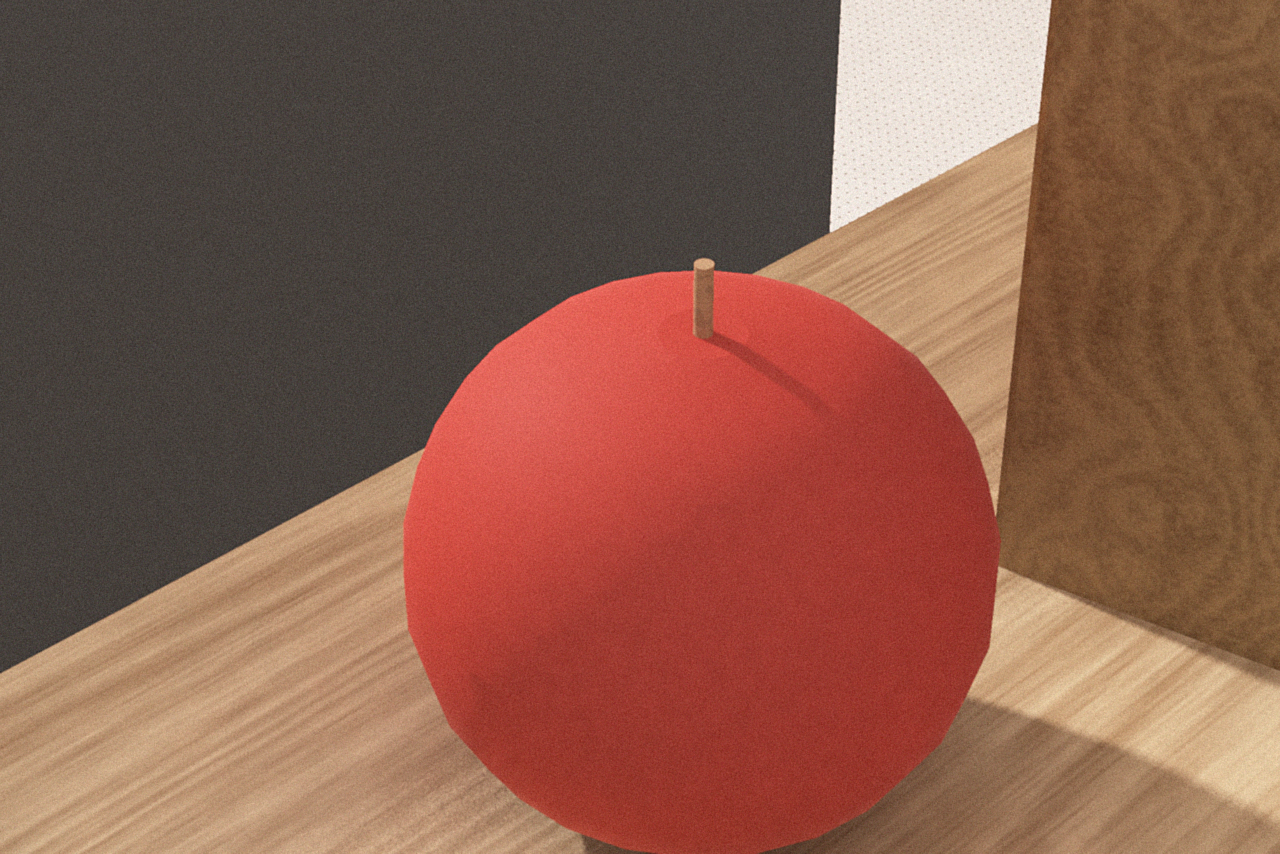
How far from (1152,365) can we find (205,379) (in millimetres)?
426

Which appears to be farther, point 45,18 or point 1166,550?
point 45,18

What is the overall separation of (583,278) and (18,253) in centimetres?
22.7

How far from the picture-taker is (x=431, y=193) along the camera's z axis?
745 millimetres

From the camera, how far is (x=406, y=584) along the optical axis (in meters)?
0.307

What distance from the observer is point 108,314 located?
67.5cm

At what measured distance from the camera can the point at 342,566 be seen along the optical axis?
374mm

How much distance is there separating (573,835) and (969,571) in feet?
0.231

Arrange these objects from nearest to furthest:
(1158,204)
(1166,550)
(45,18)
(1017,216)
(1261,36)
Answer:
(1261,36)
(1158,204)
(1166,550)
(1017,216)
(45,18)

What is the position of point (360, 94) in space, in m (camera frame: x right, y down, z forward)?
(-0.083, -0.099, 0.706)

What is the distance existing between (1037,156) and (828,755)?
9.9 cm

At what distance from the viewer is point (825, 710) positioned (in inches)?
11.19

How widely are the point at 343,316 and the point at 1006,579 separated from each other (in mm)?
404

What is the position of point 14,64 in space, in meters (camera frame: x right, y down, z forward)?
(-0.163, -0.094, 0.616)

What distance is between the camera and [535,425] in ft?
0.952

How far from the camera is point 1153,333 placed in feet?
1.099

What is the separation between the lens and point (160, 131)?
659 millimetres

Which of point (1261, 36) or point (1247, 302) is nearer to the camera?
point (1261, 36)

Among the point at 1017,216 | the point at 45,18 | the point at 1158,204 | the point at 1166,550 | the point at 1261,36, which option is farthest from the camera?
the point at 45,18

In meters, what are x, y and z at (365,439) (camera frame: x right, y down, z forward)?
(-0.090, 0.004, 0.773)

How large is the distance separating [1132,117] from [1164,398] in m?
0.044

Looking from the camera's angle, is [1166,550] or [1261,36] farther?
[1166,550]

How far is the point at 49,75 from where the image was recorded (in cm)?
62.5
